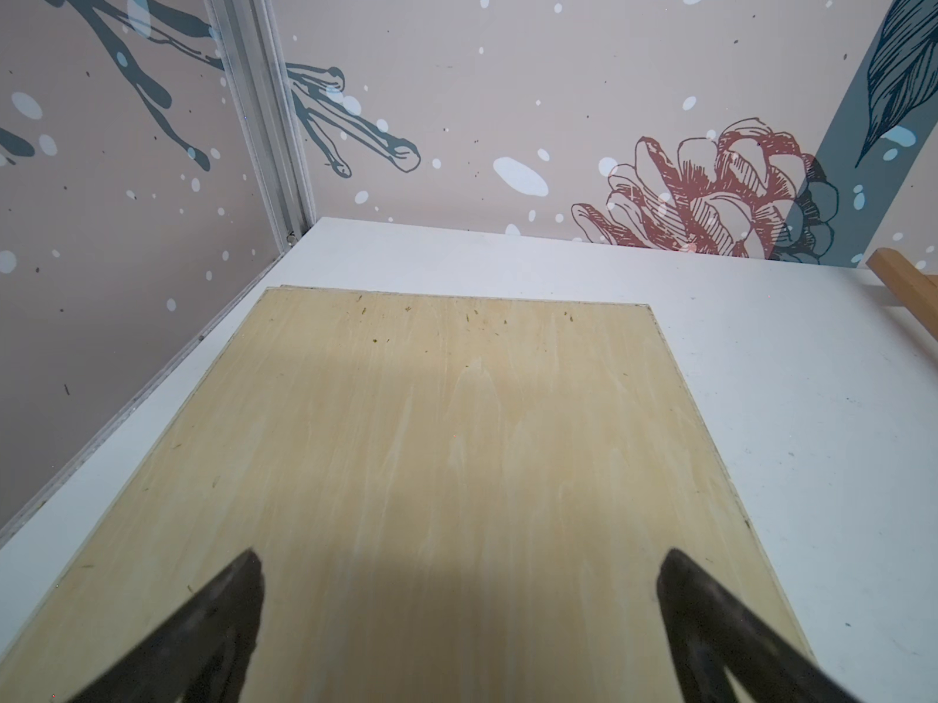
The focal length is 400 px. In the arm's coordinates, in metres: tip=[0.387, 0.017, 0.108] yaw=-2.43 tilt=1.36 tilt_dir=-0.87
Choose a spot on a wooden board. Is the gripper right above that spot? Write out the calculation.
Wooden board: pixel (458, 462)
Spot straight below the gripper: (455, 671)
Offset right in the image: about 0.002 m
Offset up in the image: about 0.083 m
Image right, in the arm's axes = (cos(yaw), sin(yaw)) = (cos(-2.43), sin(-2.43)) = (-0.757, -0.653)
Image up, in the arm's axes = (-sin(yaw), cos(yaw)) = (0.653, -0.757)
Move = offset right * image right + offset up * image up = 0.002 * (-0.757, -0.653) + 0.083 * (0.653, -0.757) = (0.053, -0.064) m
Target = tip + move = (0.387, 0.017) + (0.053, -0.064) = (0.440, -0.047) m
Distance to move = sqrt(0.053^2 + (-0.064)^2) = 0.083 m
Lined up (within 0.02 m)? 0.083 >= 0.02, so no
